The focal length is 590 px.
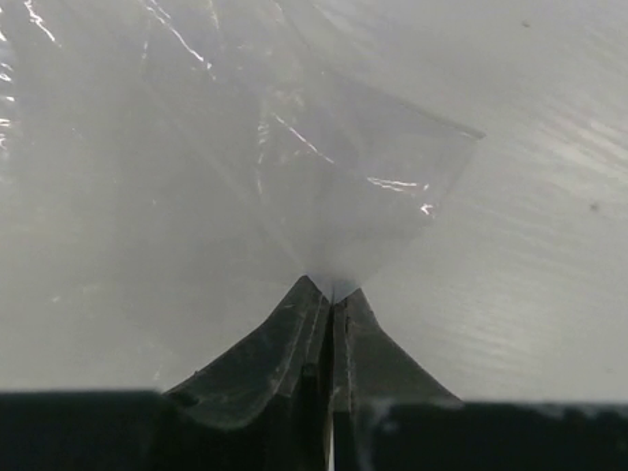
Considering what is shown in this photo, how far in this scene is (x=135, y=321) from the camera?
19.2 centimetres

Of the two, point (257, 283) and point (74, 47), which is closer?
point (74, 47)

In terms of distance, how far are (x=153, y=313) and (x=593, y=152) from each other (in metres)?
0.16

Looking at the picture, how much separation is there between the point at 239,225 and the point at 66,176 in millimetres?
51

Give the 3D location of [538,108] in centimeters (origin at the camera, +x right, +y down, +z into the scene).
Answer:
(7.4, -4.2, 18.9)

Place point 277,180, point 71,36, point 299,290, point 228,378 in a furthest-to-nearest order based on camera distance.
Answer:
point 277,180
point 71,36
point 299,290
point 228,378

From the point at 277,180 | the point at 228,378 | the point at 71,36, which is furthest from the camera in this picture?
the point at 277,180

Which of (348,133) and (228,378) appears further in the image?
(348,133)

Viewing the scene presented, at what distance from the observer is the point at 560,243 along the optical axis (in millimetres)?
205

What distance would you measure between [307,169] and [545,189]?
0.272ft

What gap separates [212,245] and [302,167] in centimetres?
3.7

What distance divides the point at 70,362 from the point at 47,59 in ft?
0.30

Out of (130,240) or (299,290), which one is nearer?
(299,290)

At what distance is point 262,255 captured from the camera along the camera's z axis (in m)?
0.19

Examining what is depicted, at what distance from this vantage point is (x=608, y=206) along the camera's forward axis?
205 millimetres

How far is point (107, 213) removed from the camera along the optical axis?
179 millimetres

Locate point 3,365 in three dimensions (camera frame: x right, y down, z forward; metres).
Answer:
(-0.095, 0.040, 0.188)

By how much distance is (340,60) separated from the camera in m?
0.17

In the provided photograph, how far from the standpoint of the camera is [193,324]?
0.19 m

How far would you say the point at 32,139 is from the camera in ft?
0.55

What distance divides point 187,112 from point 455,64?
0.270 feet

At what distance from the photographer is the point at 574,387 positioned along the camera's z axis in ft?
0.74

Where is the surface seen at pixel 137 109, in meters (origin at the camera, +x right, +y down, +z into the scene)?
(-0.050, -0.036, 0.170)
